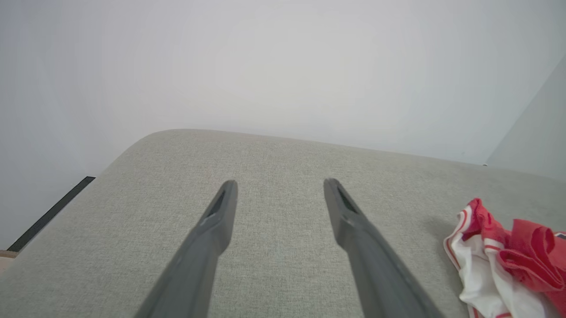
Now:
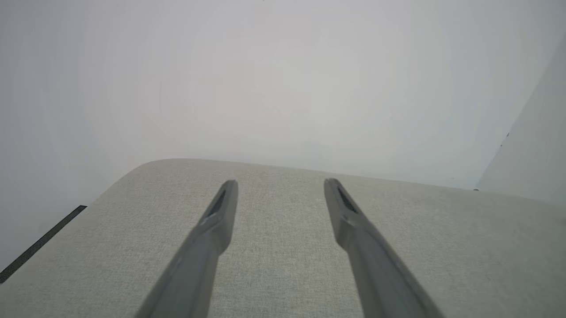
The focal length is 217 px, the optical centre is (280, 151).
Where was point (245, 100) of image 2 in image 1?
[253, 67]
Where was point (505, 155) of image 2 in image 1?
[518, 131]
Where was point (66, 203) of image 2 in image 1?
[74, 173]
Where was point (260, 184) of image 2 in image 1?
[271, 156]
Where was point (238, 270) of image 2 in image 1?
[254, 241]
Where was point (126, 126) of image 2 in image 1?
[129, 95]
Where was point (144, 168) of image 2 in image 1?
[151, 138]
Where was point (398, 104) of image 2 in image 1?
[415, 73]
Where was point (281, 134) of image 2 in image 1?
[289, 105]
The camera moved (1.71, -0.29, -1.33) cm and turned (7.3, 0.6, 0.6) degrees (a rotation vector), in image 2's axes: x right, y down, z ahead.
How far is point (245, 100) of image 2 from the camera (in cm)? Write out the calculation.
Same point in image 1: (253, 67)
Lens distortion: small
Without the rotation = (253, 67) rotated by (-7.3, -0.6, -0.6) degrees = (251, 98)
Disparity in x = 251 - 245 = 6 px, too small to triangulate
Depth ≈ 59.9 cm
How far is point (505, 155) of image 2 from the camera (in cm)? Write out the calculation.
Same point in image 1: (518, 131)
Lens distortion: too large to triangulate
Depth ≈ 66.2 cm
